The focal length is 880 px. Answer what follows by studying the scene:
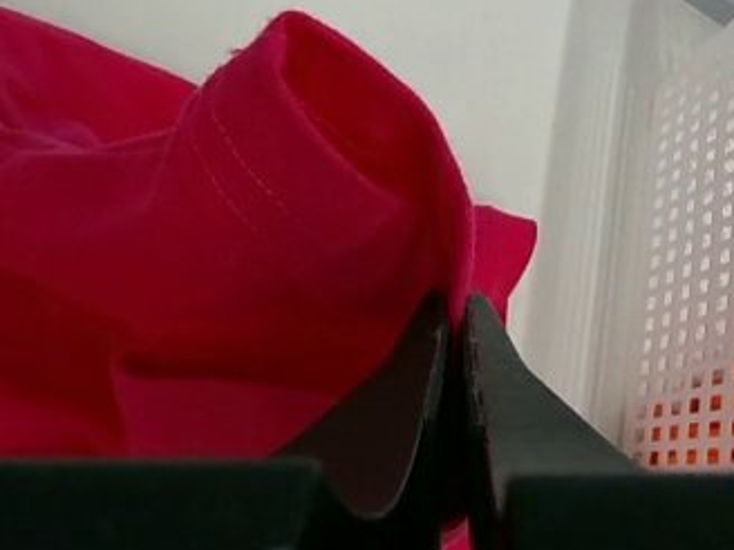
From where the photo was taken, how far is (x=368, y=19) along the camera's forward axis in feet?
1.239

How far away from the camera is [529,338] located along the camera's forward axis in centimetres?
39.6

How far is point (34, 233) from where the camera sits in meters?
0.229

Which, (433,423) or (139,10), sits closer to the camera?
(433,423)

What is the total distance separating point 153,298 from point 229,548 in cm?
16.3

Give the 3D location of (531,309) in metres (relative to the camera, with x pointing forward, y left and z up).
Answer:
(0.399, -0.076, -0.016)

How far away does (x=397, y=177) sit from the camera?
5.94 inches

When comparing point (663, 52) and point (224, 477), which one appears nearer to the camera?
point (224, 477)

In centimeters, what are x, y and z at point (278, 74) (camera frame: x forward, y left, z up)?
(14.9, 1.5, 3.4)

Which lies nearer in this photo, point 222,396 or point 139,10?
point 222,396

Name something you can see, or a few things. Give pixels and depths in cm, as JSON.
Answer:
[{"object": "crimson t-shirt", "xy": [21, 186], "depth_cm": 23.3}]

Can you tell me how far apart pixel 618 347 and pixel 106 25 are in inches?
10.62

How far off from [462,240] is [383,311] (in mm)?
24

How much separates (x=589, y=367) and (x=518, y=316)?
0.048m

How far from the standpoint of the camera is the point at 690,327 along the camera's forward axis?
37.0 centimetres

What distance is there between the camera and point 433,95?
38.9cm

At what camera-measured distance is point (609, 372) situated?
0.417m

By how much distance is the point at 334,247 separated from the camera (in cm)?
15.4
